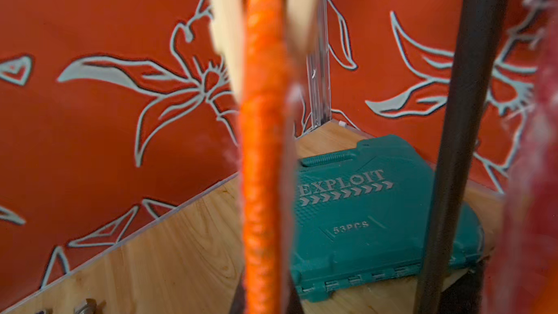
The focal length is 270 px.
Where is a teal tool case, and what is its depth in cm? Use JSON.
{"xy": [364, 188], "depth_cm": 34.8}
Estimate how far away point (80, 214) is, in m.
0.429
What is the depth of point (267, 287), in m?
0.056
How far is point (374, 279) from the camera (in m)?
0.286
